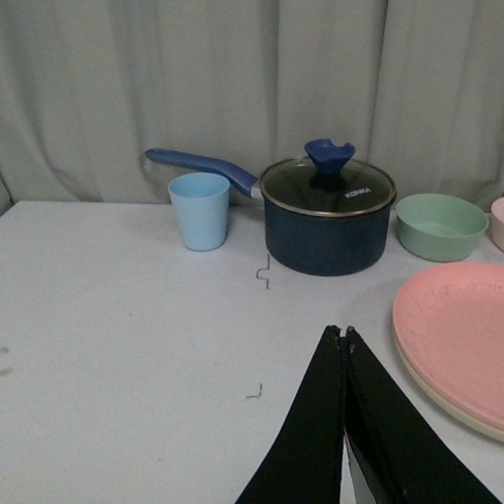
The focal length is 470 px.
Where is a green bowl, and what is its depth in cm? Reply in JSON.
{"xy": [424, 236], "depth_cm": 57.9}
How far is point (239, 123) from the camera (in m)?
0.62
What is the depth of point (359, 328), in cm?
48.4
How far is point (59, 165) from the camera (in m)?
0.66
